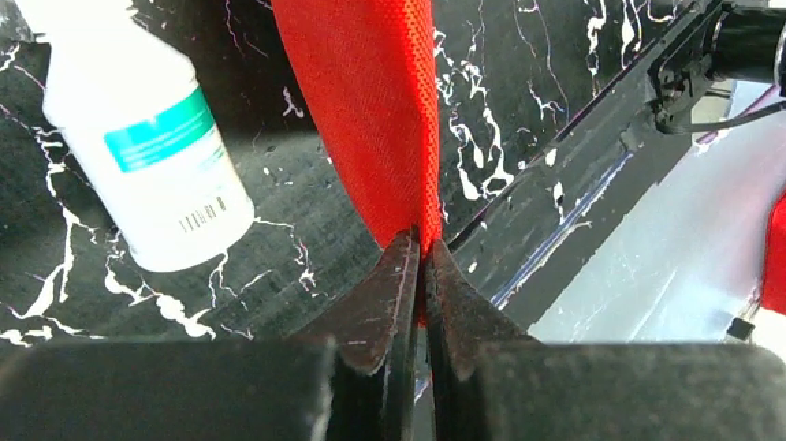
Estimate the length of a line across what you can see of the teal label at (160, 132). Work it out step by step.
Actual size: about 3.1 cm
Edges: (114, 156), (208, 109)
Apparent size = sqrt((208 - 114)^2 + (156 - 109)^2) = 105 px
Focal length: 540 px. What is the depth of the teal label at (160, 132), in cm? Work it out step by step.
Distance = focal length * actual size / apparent size = 540 * 3.1 / 105 = 15.9 cm
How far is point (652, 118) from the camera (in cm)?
44.9
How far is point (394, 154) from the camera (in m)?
0.138
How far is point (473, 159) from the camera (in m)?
0.322
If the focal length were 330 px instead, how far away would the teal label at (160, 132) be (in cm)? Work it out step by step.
Distance = focal length * actual size / apparent size = 330 * 3.1 / 105 = 9.7 cm
